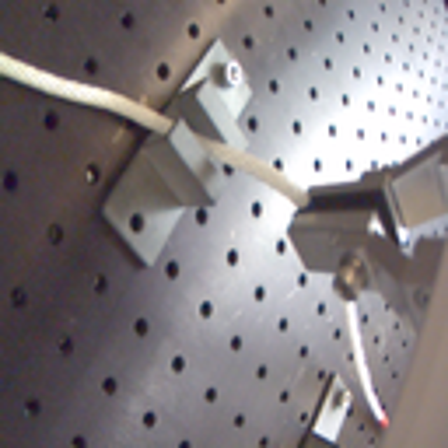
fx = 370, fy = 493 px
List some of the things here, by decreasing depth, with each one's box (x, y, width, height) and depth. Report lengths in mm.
small metal bracket: [301, 374, 53, 74]; 237 mm
small metal bracket: [102, 42, 150, 224]; 149 mm

